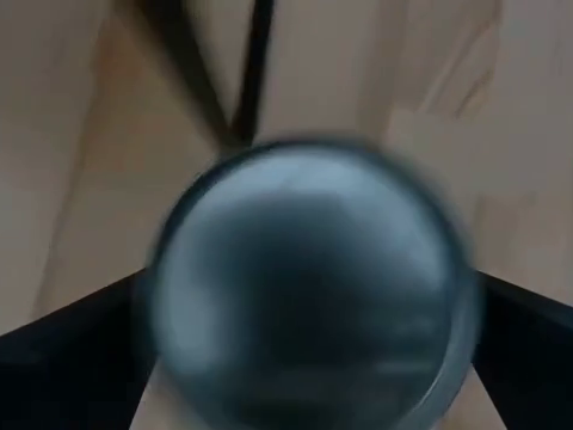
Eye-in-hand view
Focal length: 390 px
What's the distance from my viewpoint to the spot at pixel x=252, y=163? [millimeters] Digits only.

81

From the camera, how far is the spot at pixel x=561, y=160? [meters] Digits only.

0.183

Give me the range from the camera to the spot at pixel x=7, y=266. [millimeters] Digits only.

170

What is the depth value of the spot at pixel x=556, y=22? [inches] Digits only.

7.5

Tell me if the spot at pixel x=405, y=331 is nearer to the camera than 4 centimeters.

No.

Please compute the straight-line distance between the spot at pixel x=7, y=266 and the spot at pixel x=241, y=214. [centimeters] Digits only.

14.9

